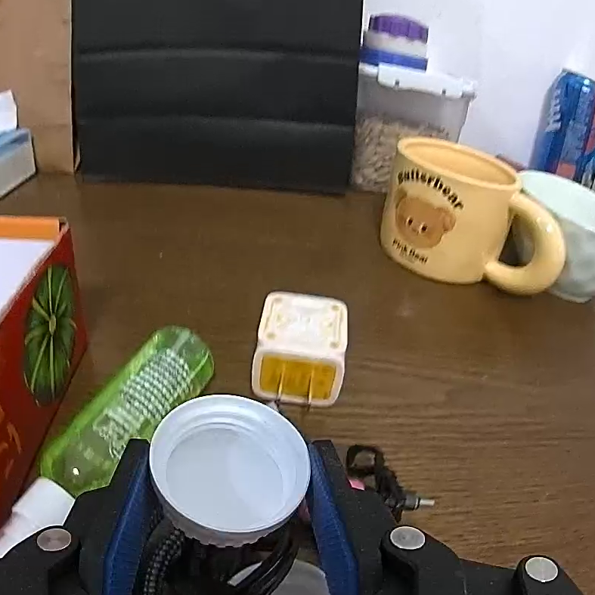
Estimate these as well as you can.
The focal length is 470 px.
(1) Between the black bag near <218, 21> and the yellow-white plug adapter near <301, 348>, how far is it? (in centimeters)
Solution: 29.6 cm
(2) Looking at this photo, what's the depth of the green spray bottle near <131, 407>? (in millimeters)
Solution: 171 mm
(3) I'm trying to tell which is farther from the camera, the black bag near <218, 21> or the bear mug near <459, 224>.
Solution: the black bag
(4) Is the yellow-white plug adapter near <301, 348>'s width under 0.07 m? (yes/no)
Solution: yes
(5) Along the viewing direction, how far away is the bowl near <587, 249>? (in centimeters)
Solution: 24.5 cm
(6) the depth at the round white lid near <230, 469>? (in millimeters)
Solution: 108 mm
